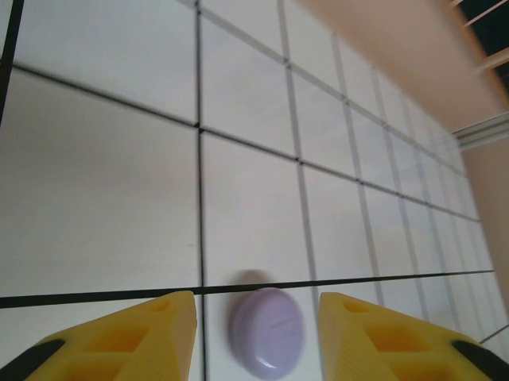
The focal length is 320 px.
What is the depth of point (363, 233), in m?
0.31
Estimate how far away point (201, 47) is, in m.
0.22
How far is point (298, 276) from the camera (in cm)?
23.0
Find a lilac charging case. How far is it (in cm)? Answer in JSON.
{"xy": [268, 332], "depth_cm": 17.4}
